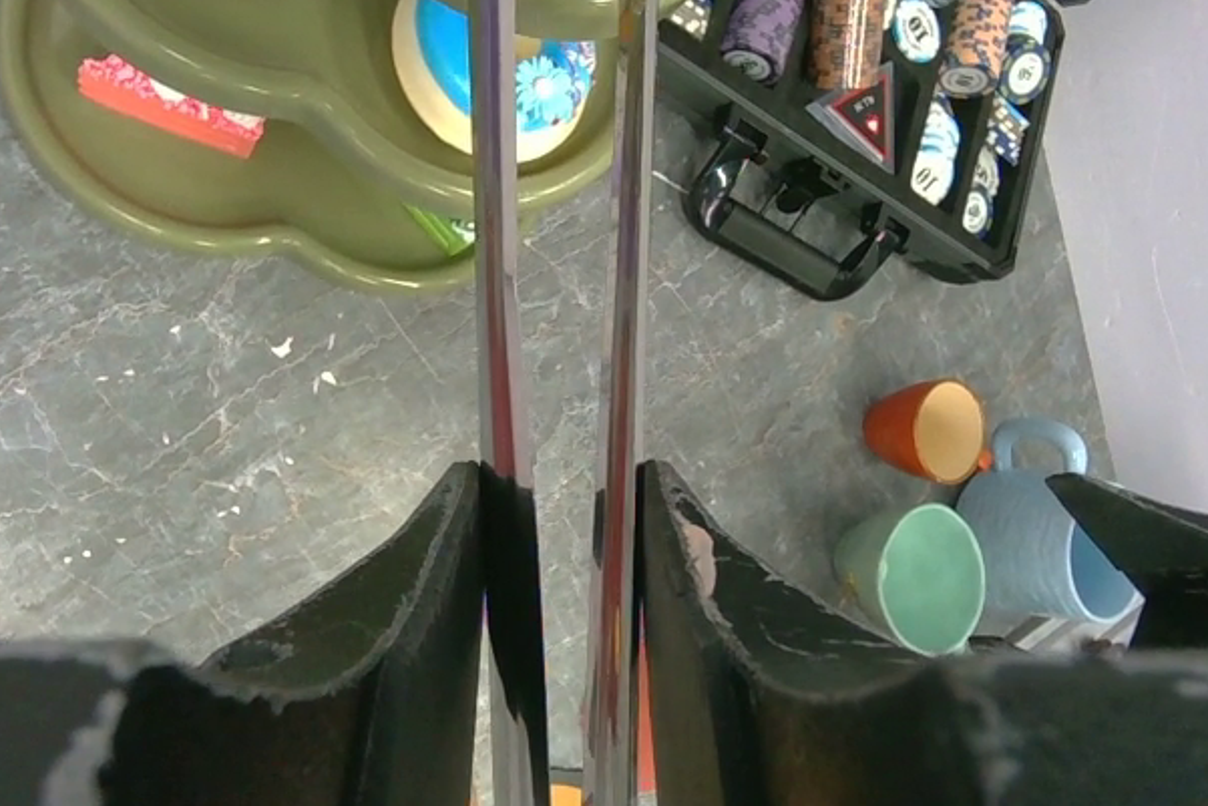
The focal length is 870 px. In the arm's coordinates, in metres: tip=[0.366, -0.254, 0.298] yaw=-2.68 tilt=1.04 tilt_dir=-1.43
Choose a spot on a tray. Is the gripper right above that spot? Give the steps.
Tray: at (202, 202)
Where the gripper would land: (279, 453)
Gap right in the picture ≈ -0.038 m
Gap up in the picture ≈ 0.110 m
Picture right, in the arm's axes = (cos(yaw), sin(yaw)) = (cos(-2.68), sin(-2.68)) = (-0.895, -0.445)
Picture up, in the arm's axes = (-sin(yaw), cos(yaw)) = (0.445, -0.895)
Move = gap right * picture right + gap up * picture up = -0.038 * (-0.895, -0.445) + 0.110 * (0.445, -0.895) = (0.083, -0.082) m
Target = tip + move = (0.366, -0.254) + (0.083, -0.082) = (0.449, -0.336) m
Distance to move = sqrt(0.083^2 + (-0.082)^2) = 0.117 m
Lined up (within 0.02 m)? 0.117 >= 0.02, so no
